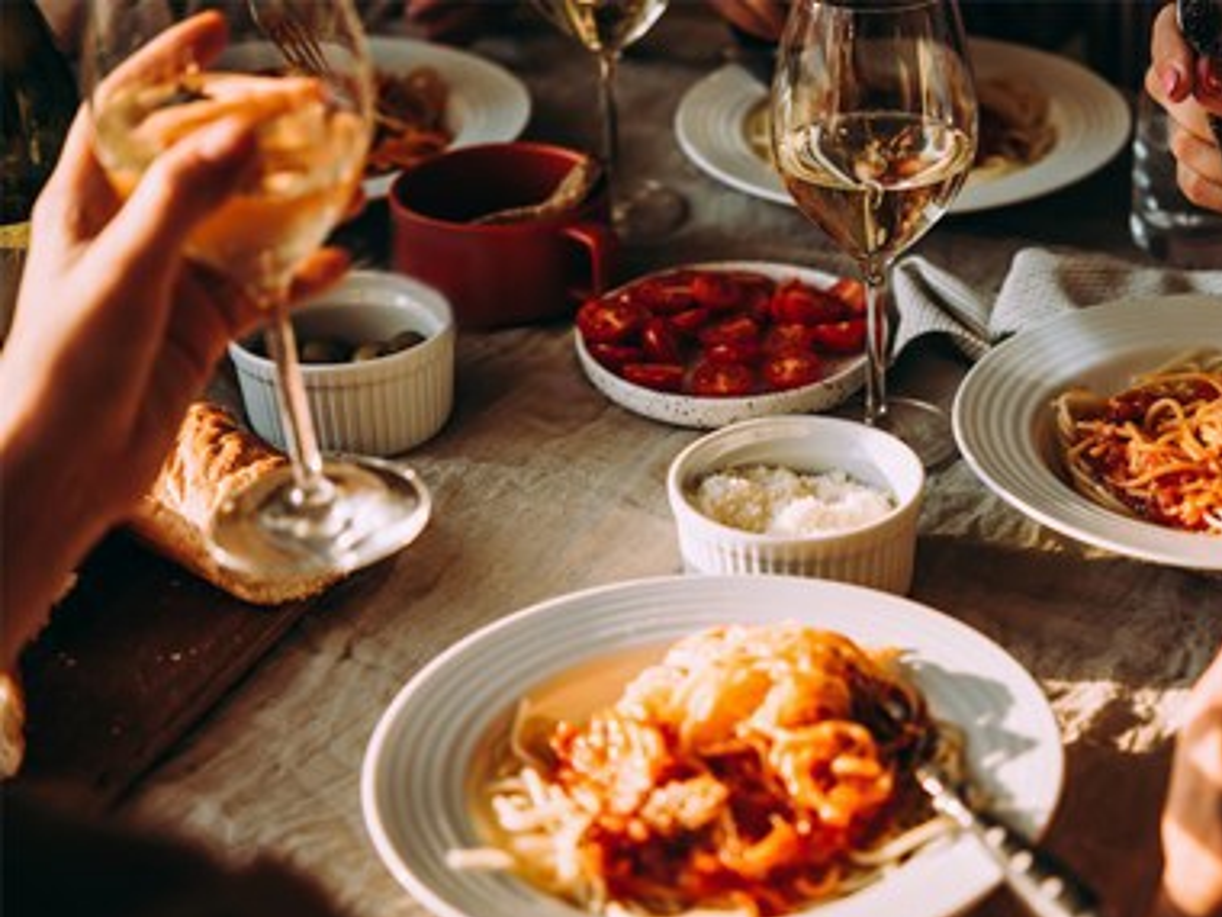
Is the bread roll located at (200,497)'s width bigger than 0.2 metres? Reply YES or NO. NO.
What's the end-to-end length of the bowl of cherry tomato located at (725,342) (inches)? Looks like 5.5 inches.
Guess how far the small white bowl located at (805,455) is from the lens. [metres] The depth is 1.287 metres.
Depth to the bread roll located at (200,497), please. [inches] The bread roll located at (200,497) sits about 48.7 inches away.
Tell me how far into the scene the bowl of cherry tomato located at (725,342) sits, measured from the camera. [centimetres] About 141.5 centimetres from the camera.
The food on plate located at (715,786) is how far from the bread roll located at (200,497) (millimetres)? About 308 millimetres apart.
